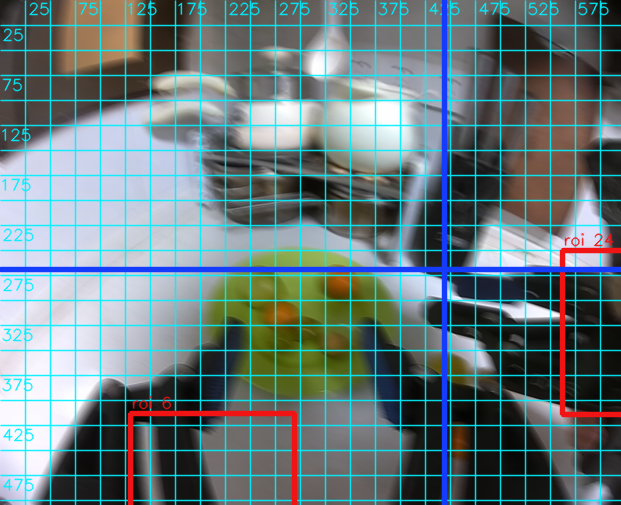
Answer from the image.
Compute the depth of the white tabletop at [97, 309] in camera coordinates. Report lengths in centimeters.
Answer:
27.4
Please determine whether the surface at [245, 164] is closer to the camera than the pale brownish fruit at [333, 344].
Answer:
no
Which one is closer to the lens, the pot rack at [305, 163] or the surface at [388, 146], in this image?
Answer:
surface at [388, 146]
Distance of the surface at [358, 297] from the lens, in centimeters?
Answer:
32.3
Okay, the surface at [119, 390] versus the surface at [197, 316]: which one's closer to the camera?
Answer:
surface at [119, 390]
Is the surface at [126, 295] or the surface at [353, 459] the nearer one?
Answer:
surface at [353, 459]
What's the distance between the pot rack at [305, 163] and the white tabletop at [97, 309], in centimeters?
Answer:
39.2
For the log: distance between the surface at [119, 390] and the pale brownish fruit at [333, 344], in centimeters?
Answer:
21.5
